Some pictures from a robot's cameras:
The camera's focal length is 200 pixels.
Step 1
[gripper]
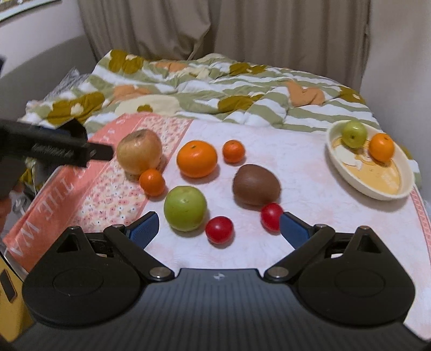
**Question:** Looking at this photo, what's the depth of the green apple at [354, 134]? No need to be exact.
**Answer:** Estimated at 12 inches.

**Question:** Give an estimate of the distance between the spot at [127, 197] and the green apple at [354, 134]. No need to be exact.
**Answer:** approx 15 inches

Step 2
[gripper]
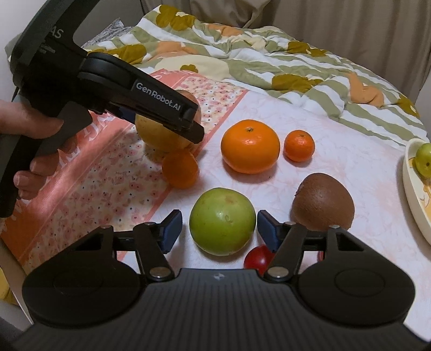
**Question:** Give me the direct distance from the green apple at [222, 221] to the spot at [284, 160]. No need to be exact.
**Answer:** approx 5 inches

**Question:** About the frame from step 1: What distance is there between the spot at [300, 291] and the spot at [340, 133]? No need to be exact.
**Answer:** About 15 inches.

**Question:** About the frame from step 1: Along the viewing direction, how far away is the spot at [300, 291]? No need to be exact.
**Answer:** I'd estimate 2 inches.

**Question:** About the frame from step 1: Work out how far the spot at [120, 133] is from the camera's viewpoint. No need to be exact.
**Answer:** The camera is 15 inches from the spot at [120, 133].

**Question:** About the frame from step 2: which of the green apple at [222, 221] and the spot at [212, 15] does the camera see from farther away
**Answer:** The spot at [212, 15] is the more distant one.

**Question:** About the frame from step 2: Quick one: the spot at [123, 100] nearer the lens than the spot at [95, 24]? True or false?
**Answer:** true

